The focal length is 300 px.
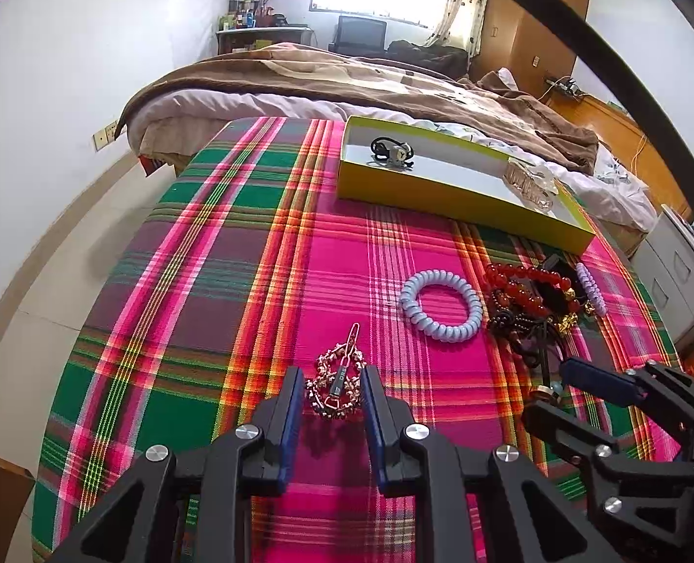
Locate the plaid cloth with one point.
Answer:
[220, 258]

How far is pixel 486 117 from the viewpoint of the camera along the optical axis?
2.932 ft

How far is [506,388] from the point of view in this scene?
0.145m

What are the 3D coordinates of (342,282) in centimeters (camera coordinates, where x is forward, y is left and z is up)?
(18.1, 0.3, -0.1)

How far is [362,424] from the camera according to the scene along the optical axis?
0.124 meters

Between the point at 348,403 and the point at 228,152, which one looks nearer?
the point at 348,403

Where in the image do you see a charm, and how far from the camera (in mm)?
[392,151], 283 mm

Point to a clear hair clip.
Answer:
(530, 182)

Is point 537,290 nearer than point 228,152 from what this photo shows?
Yes

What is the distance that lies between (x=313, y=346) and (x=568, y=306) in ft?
0.614

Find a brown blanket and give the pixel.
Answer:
(337, 78)

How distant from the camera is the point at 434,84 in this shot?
3.957ft

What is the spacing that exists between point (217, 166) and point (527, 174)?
1.134 feet

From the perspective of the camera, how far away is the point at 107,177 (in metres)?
1.049

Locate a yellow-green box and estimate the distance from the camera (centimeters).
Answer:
(459, 199), 23.2 centimeters

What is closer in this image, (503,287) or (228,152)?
(503,287)

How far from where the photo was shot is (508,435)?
12.6 centimetres

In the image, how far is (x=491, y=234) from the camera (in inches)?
9.77

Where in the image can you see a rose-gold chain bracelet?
(336, 387)

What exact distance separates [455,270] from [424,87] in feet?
4.298

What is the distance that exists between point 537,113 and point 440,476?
1857 mm

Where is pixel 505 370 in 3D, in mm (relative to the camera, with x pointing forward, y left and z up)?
(154, -94, -51)

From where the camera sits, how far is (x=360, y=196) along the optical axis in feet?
0.790
